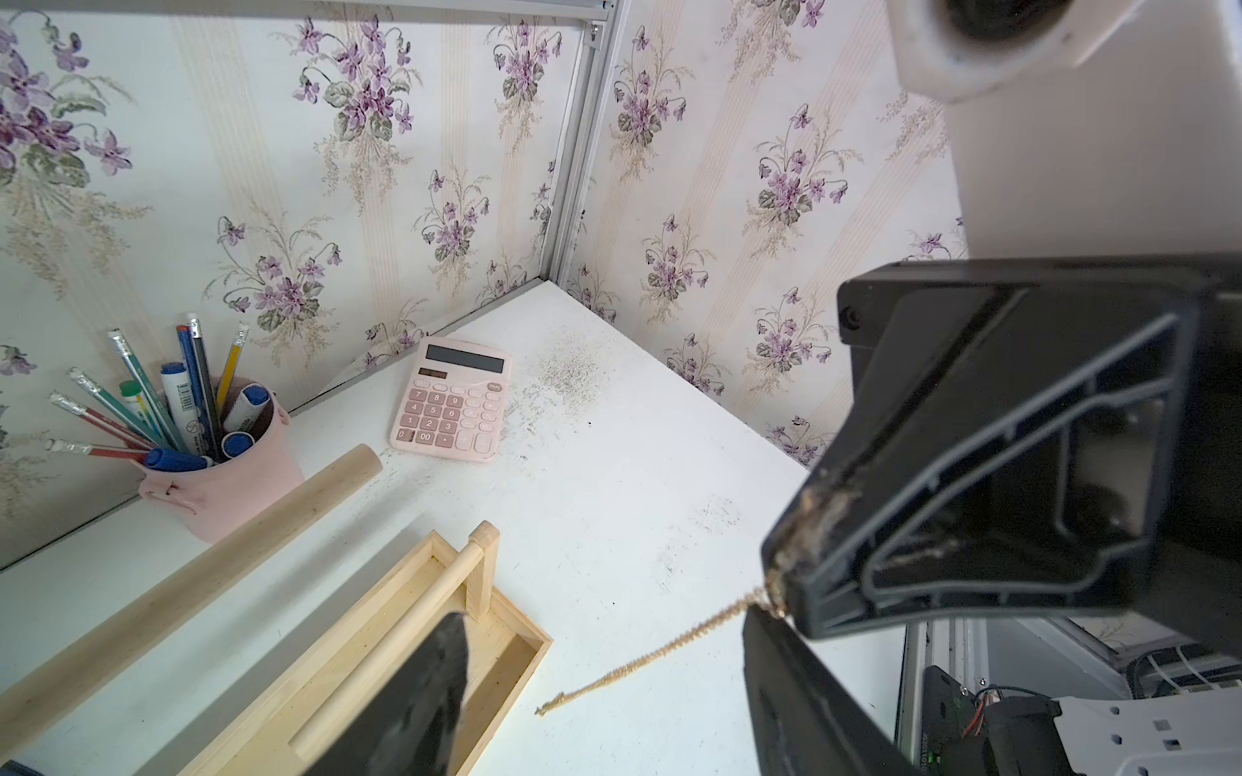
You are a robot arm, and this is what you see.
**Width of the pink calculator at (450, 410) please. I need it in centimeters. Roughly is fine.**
It's about 12 cm across.

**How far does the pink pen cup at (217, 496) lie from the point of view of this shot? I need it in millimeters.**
Looks like 345 mm.

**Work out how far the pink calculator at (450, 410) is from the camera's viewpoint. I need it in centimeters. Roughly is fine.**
The depth is 53 cm.

